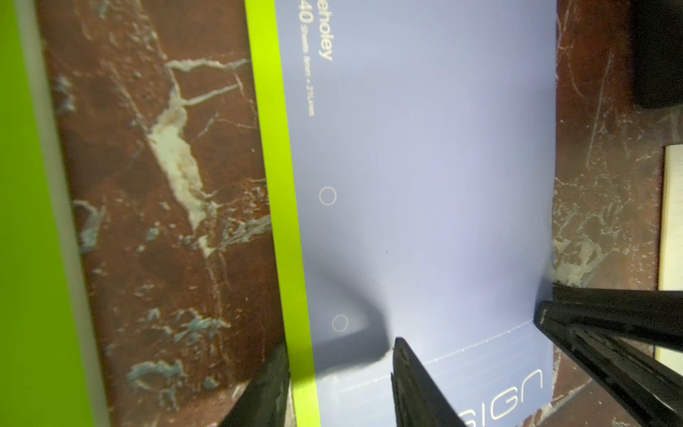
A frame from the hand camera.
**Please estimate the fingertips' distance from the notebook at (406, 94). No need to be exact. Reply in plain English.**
The gap between the jaw tips and the notebook at (406, 94) is about 10cm.

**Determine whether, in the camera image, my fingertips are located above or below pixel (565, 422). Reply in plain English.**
In the camera image, the fingertips are above pixel (565, 422).

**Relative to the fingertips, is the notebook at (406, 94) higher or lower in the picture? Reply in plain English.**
In the picture, the notebook at (406, 94) appears higher than the fingertips.

